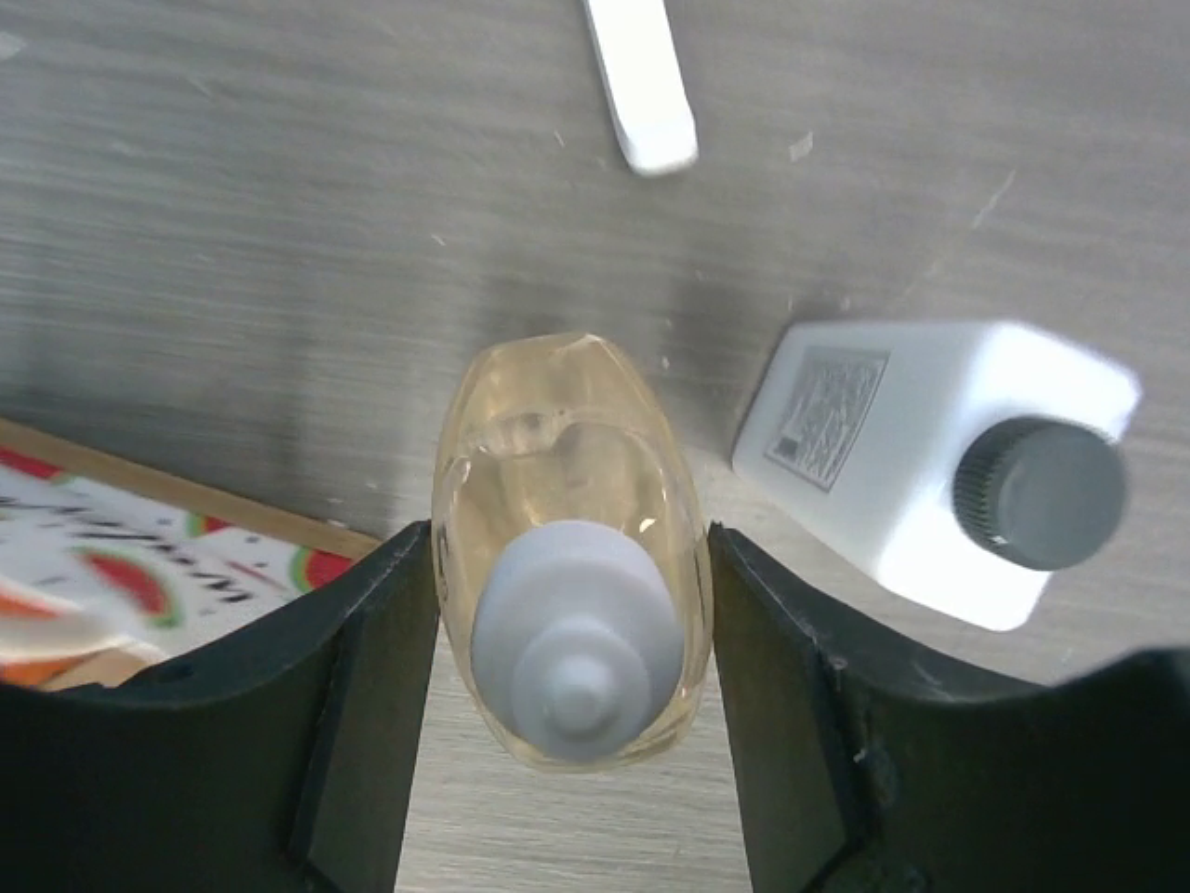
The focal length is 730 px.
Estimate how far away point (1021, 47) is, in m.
0.32
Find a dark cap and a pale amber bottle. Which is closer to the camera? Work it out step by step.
Dark cap: pixel (1053, 493), depth ≈ 16.3 cm
Pale amber bottle: pixel (566, 559), depth ≈ 11.2 cm
Comparison: 11.2 < 16.3
Answer: pale amber bottle
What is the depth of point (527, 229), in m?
0.32
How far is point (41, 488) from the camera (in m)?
0.29
